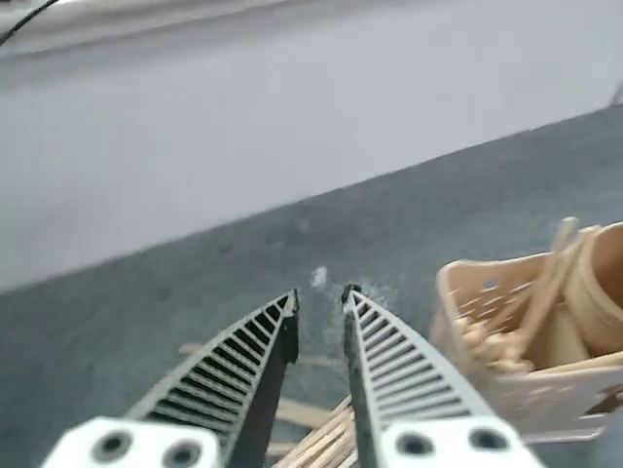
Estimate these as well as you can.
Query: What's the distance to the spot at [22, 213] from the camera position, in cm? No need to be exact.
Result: around 43 cm
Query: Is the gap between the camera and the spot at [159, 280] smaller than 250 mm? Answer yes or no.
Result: no
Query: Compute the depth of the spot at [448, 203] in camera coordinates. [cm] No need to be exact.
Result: around 54 cm
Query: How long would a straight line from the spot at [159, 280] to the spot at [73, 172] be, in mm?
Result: around 133 mm
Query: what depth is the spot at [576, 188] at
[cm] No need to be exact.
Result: around 57 cm
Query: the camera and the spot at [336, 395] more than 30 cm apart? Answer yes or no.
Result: yes
